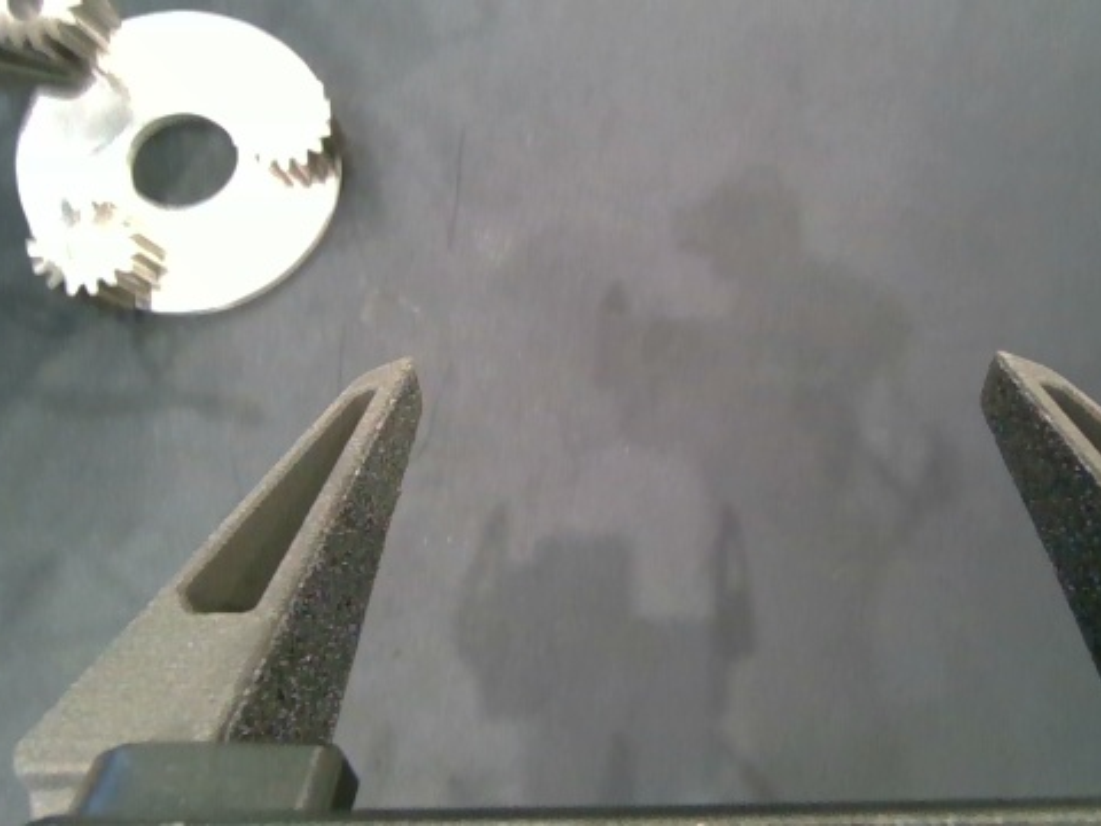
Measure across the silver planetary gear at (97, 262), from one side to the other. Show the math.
True span ≈ 3.8 cm
Edge pixels: (69, 294), (134, 223)
Span in the image = √((134 - 69)² + (294 - 223)²) = 96 px
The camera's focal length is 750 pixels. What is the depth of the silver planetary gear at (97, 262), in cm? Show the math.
Distance = focal length · true span / span in the image = 750 · 3.8 / 96 = 29.7 cm
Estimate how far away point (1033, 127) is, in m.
0.386
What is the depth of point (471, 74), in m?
0.363
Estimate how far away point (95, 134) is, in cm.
33.0
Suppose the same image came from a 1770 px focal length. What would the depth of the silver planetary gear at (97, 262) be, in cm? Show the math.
Distance = focal length · true span / span in the image = 1770 · 3.8 / 96 = 70.1 cm
